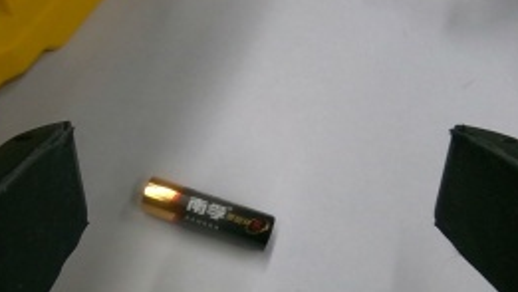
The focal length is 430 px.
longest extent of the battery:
5 centimeters.
